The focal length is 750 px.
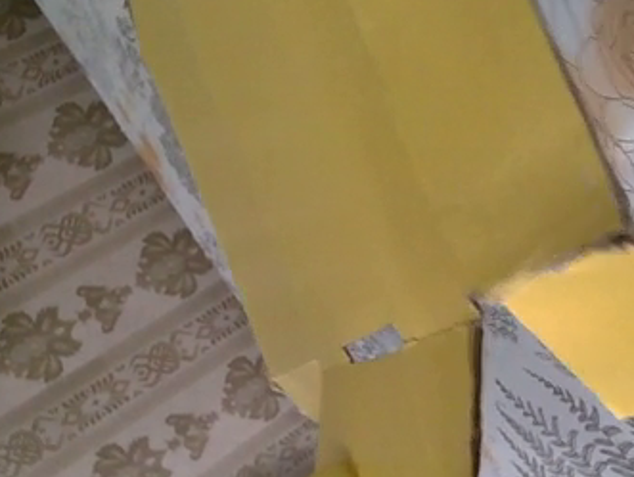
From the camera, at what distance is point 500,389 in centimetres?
29.4

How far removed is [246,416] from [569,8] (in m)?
0.616

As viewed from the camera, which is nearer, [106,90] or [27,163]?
[106,90]

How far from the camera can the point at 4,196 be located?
709 millimetres

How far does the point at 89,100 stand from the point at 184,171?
23.3 centimetres

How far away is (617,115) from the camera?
0.519 ft

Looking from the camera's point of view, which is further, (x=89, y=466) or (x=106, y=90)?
(x=89, y=466)

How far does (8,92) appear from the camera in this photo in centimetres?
72.6

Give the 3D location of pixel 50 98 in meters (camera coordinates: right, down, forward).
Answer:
(-0.239, -0.127, 0.733)

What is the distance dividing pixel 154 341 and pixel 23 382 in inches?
4.36

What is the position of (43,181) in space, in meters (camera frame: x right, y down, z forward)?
(-0.242, -0.051, 0.718)

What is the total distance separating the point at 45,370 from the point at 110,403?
6.1 centimetres

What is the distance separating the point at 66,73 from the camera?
2.426 ft

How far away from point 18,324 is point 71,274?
0.061 meters

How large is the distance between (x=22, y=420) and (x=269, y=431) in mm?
211

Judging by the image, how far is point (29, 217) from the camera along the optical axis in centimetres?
71.0

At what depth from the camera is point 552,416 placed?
266mm

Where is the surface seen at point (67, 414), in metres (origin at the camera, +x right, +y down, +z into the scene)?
(-0.214, 0.154, 0.686)

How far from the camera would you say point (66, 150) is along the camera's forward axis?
2.388ft

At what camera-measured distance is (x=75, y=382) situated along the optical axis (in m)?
0.693
